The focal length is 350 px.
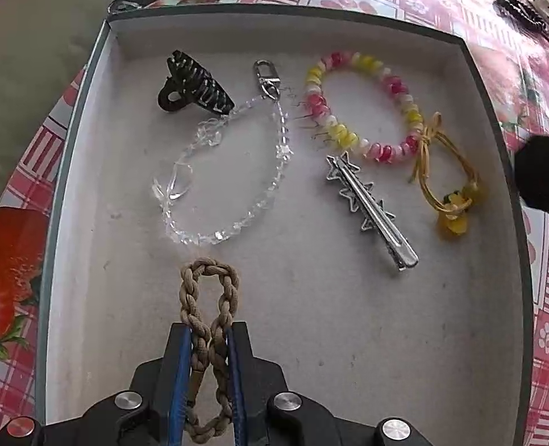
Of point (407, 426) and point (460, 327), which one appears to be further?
point (460, 327)

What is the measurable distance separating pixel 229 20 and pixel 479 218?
0.564 feet

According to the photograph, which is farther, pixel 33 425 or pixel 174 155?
pixel 174 155

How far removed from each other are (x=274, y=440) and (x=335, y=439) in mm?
14

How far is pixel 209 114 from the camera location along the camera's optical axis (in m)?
0.17

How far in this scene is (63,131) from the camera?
160 millimetres

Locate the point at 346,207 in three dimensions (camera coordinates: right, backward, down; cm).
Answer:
(3.5, -16.4, -0.8)

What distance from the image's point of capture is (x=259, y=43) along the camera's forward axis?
182 millimetres

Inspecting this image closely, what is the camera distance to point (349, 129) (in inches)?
6.94

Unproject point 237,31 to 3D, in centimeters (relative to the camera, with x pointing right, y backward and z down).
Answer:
(-1.6, -17.4, -10.7)

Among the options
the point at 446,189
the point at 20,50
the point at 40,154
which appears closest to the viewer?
the point at 40,154

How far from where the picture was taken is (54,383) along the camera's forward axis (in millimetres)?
109

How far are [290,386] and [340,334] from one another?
0.102 feet

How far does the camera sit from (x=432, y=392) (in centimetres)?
14.4

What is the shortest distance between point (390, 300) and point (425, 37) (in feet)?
0.50

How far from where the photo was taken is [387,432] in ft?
0.22

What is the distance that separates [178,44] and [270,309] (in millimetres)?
151

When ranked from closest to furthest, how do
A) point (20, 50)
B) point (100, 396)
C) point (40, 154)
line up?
1. point (100, 396)
2. point (40, 154)
3. point (20, 50)

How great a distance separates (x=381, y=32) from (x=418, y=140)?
0.220 ft

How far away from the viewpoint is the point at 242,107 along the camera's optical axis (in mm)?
175

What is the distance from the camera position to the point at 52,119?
0.16 m

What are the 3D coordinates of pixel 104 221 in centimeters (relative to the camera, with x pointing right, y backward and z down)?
(-7.9, -15.0, -0.1)

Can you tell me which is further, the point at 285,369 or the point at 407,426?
the point at 285,369
